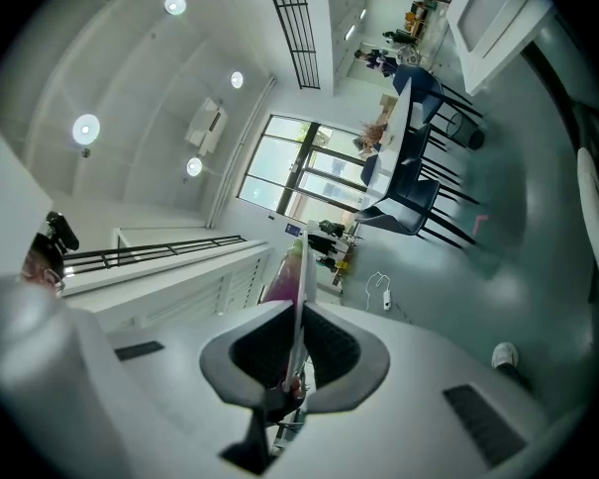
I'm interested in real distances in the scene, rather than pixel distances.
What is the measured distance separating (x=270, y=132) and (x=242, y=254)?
4826 millimetres

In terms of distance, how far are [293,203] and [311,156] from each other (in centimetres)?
177.1

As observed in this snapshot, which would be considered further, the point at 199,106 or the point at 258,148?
the point at 258,148

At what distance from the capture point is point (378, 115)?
12.475 ft

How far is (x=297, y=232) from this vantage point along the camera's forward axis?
15.823 ft

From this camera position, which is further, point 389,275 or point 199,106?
point 199,106

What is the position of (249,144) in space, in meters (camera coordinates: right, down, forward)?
(-1.837, -3.476, 4.793)

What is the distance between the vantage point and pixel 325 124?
441.3 centimetres

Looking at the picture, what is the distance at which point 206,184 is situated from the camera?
4.925 metres

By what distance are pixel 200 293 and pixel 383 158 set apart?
3535 mm

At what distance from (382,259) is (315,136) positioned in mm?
4787

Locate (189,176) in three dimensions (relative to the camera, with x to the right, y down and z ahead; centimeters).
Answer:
(-372.1, -208.4, 414.7)

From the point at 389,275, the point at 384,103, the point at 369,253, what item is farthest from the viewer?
the point at 384,103

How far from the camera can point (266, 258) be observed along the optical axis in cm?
505.3

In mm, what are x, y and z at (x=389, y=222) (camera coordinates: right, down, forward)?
(564, -104, 851)

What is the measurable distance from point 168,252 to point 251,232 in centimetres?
292.3

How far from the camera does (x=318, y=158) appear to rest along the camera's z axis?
4737 mm

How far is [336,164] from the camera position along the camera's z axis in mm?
4638

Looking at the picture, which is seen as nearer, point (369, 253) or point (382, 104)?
point (369, 253)

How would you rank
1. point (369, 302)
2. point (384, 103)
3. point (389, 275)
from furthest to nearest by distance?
point (384, 103), point (369, 302), point (389, 275)

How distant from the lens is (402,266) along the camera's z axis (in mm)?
1572

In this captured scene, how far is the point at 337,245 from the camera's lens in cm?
396.2

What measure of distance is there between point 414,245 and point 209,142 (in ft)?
18.826
